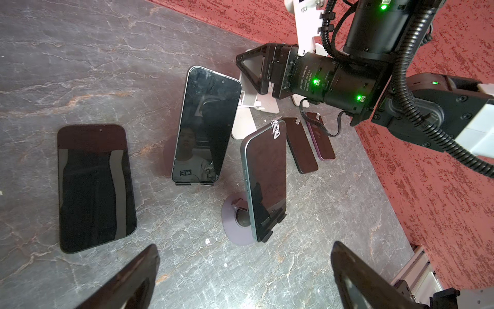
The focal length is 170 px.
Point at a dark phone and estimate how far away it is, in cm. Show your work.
Position in the image: (302, 146)
Edges: (289, 117), (309, 172)
Size in pixels = sqrt((309 - 289)^2 + (172 - 117)^2) = 59 px
Real size: about 14.7 cm
Distance from the camera = focal length * real size / size in pixels = 170 * 14.7 / 59 = 42.4 cm
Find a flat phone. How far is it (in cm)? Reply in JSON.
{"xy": [95, 187], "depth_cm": 21.9}
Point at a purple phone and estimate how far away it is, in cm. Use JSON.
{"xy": [321, 136], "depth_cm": 51.9}
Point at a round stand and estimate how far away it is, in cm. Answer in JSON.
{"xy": [235, 227], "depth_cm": 29.5}
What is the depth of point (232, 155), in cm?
34.8
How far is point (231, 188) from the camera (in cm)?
32.0
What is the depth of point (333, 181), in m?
0.480
